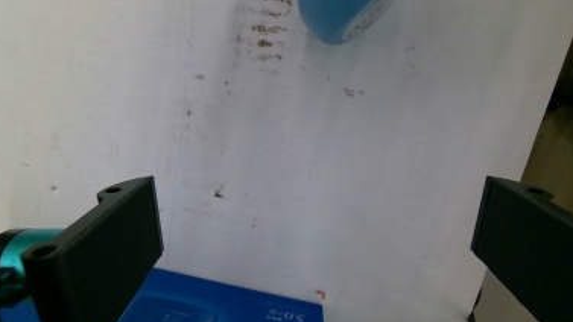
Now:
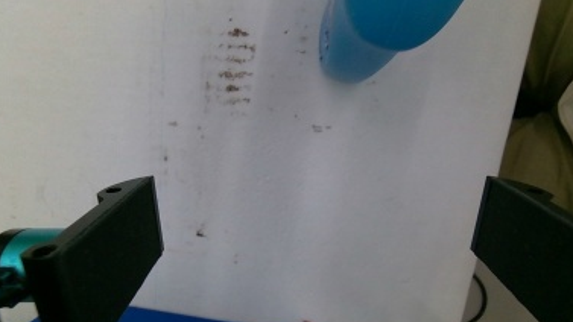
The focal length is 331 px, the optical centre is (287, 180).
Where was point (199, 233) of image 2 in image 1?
[218, 193]
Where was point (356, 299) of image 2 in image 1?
[372, 273]
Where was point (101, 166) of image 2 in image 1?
[120, 116]
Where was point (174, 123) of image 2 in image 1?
[200, 76]
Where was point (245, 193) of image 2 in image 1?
[269, 155]
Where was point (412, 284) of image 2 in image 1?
[430, 261]
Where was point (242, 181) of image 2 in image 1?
[267, 142]
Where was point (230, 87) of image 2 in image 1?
[262, 42]
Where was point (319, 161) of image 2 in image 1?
[349, 127]
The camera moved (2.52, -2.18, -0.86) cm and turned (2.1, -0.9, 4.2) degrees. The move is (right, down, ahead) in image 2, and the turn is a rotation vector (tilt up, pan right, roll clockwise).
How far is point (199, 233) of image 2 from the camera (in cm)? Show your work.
In image 1: (218, 193)
Lens distortion: small
Without the rotation = (218, 193) rotated by (-2.1, 0.9, -4.2) degrees = (225, 210)
Parallax in x = 225 − 199 = 26 px
Pixels from centre = 225 − 287 = -62 px
Depth = (focal length × move right − pixels from centre × move ahead) / parallax = (331 × 2.52 − (-62) × (-0.86)) / 26 = (834.12 − 53.32) / 26 = 780.8 / 26 = 30.0 cm
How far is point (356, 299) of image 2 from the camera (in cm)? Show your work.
In image 1: (372, 273)
Lens distortion: small
Without the rotation = (372, 273) rotated by (-2.1, 0.9, -4.2) degrees = (386, 280)
Parallax in x = 386 − 356 = 30 px
Pixels from centre = 386 − 287 = 99 px
Depth = (focal length × move right − pixels from centre × move ahead) / parallax = (331 × 2.52 − 99 × (-0.86)) / 30 = (834.12 − (-85.14)) / 30 = 919.26 / 30 = 30.6 cm
